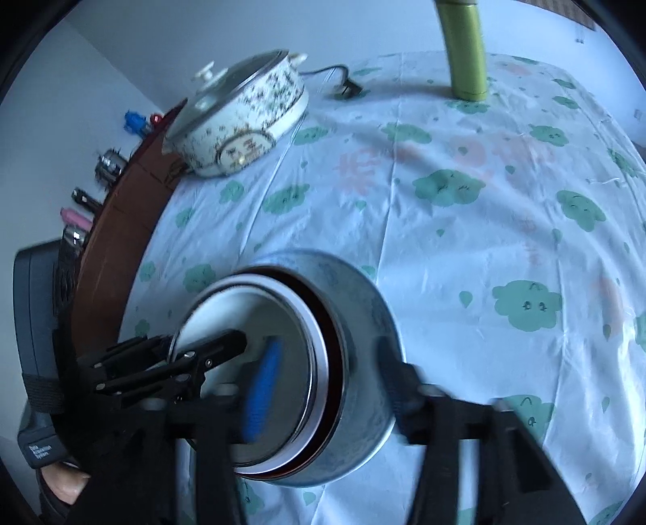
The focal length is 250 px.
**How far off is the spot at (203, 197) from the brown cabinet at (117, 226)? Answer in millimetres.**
1631 millimetres

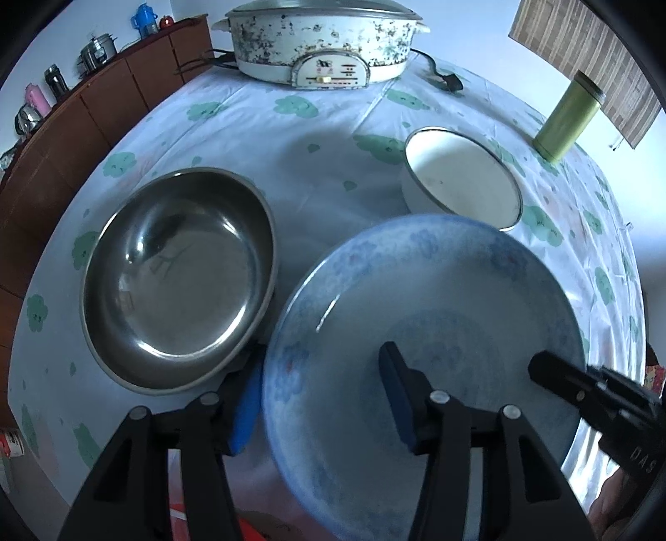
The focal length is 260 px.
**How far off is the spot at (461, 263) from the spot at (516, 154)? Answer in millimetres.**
277 millimetres

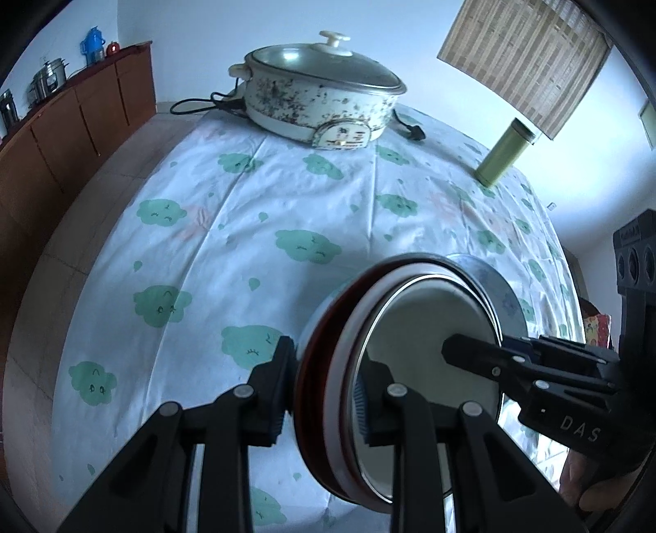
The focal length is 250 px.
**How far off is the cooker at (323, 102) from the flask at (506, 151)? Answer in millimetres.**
405 millimetres

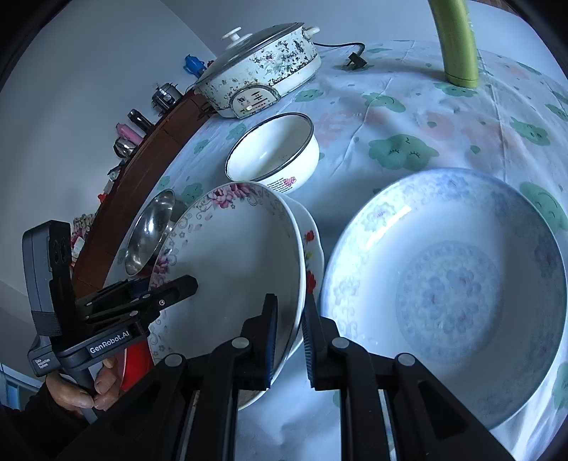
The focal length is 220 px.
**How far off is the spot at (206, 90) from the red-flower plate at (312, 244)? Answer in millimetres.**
399 millimetres

